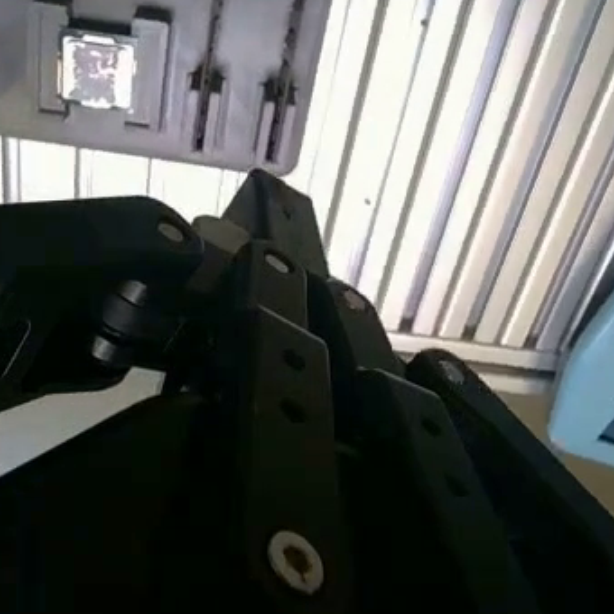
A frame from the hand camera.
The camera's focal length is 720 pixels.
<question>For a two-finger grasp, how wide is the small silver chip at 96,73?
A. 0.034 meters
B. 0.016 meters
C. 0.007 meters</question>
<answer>A. 0.034 meters</answer>
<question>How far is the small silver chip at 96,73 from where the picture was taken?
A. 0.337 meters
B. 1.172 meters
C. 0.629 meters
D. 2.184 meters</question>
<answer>A. 0.337 meters</answer>
